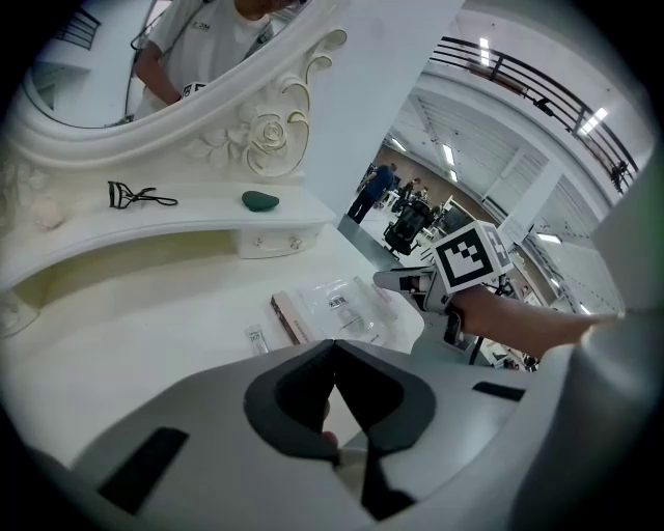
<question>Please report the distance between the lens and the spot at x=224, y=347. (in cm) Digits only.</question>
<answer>15.1</answer>
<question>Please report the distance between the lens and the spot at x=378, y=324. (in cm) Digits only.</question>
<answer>27.8</answer>
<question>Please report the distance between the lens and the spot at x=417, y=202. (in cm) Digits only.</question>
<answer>247.3</answer>
